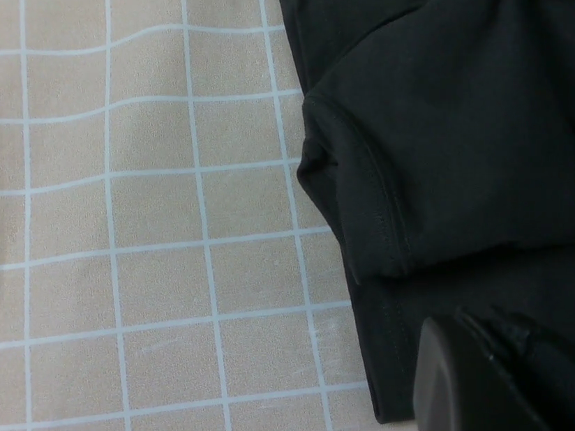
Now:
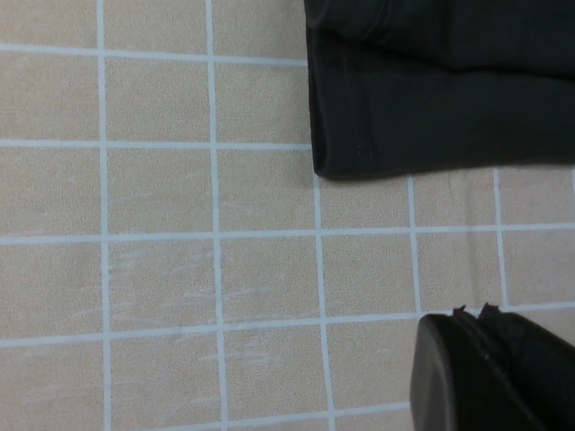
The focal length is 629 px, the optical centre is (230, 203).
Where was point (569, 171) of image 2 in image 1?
out of view
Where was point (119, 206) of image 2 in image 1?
[317, 279]
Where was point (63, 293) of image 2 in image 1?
[282, 354]
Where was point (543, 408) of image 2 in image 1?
on the gripper
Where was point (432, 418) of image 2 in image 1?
on the gripper
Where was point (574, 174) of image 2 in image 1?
out of view
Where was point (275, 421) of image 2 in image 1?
out of view
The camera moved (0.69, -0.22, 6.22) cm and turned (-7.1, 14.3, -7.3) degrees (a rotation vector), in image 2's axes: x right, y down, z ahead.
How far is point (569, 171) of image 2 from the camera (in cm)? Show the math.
In image 1: out of view, so can't triangulate
Estimated depth ≈ 32.4 cm
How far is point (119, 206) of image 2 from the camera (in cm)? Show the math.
In image 1: (317, 279)
Lens distortion: small
With the camera's turn undone = (317, 279) rotated by (7.1, -14.3, 7.3) degrees = (154, 201)
Parallax in x = 154 - 119 = 35 px
Pixels from centre = 154 - 230 = -76 px
Depth = (focal length * move right - pixels from centre * move ahead) / parallax = (629 * 0.69 - (-76) * 6.22) / 35 = (434.01 - (-472.72)) / 35 = 906.73 / 35 = 25.9 cm
